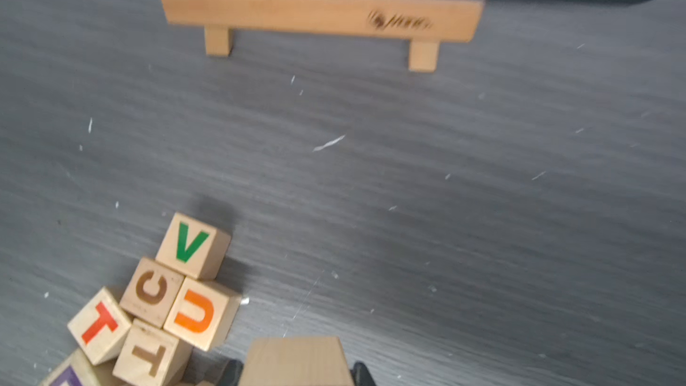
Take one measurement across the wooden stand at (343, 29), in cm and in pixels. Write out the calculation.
Real span ≈ 19.1 cm
Opposite edges: (166, 18), (472, 37)
Apparent span = √((472 - 166)² + (37 - 18)²) = 307 px
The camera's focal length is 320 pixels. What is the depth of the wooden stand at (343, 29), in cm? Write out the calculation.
Depth = focal length × real span / apparent span = 320 × 19.1 / 307 = 19.9 cm
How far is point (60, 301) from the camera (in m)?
0.218
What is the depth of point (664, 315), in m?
0.182
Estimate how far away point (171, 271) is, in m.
0.184
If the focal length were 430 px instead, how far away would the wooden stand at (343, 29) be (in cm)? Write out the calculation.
Depth = focal length × real span / apparent span = 430 × 19.1 / 307 = 26.8 cm
